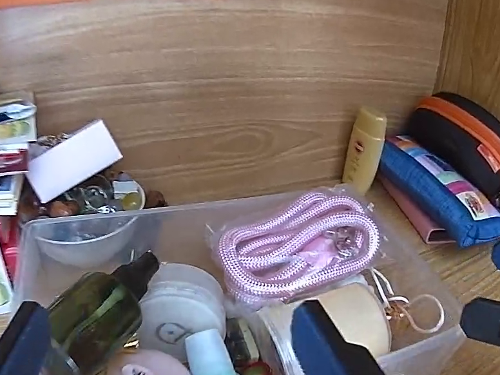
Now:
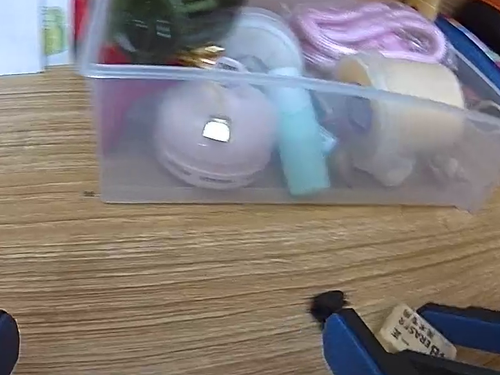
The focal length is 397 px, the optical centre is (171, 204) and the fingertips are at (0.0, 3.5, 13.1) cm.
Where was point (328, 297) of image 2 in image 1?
out of view
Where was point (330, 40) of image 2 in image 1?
[251, 275]
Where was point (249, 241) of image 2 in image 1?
out of view
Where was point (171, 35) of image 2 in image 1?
[80, 368]
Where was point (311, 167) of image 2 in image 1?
out of view
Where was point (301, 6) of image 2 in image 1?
[225, 226]
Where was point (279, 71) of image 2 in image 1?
[197, 338]
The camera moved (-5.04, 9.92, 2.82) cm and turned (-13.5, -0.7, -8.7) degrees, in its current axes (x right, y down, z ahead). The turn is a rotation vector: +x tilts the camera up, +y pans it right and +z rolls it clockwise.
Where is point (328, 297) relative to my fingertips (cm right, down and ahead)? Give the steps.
Match in image 1: out of view, so can't triangulate
Estimated depth ~ 15.7 cm
Right of the camera ~ 6.7 cm
Down from the camera ~ 4.0 cm
Offset = (right, down, depth) - fingertips = (6.7, 4.0, 15.7) - (0.0, 3.5, 13.1) = (6.7, 0.5, 2.6) cm
Between the fingers? no
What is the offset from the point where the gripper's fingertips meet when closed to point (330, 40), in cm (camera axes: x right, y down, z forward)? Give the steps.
Match in image 1: (251, 275)
Lens distortion: too large to triangulate
Estimated depth ~ 22.7 cm
Right of the camera ~ 10.3 cm
Down from the camera ~ -10.6 cm
Offset = (right, down, depth) - fingertips = (10.3, -10.6, 22.7) - (0.0, 3.5, 13.1) = (10.3, -14.1, 9.6) cm
Between the fingers? no
